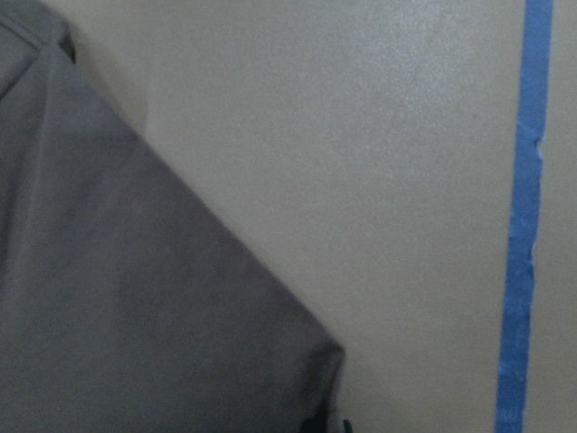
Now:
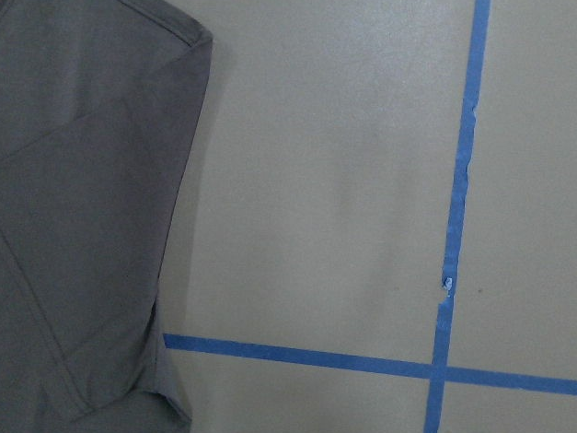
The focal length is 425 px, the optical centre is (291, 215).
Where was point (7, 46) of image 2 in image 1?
out of view
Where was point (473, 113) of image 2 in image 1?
[537, 152]
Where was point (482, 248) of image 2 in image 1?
[567, 403]
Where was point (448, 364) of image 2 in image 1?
out of view
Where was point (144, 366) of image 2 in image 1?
out of view
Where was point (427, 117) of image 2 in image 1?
[452, 160]
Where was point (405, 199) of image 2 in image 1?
[417, 311]
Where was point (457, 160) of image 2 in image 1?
[512, 238]
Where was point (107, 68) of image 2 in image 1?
out of view
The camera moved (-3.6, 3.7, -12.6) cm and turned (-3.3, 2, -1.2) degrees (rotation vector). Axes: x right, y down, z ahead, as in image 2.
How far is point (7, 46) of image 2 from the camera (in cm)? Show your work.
Match in image 1: out of view, so can't triangulate
Depth ≈ 28.7 cm
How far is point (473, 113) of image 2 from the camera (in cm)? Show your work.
Match in image 1: (537, 152)
Lens distortion: small
With the camera's turn undone = (537, 152) rotated by (3.3, -2, 1.2) degrees = (521, 133)
Shift in x = 521 − 473 = 48 px
Pixels from centre = 521 − 291 = 230 px
Depth = (focal length × move right − pixels from centre × move ahead) ÷ shift = (425 × (-3.6) − 230 × (-12.6)) ÷ 48 = (-1530 − (-2898)) ÷ 48 = 1368 ÷ 48 = 28.5 cm
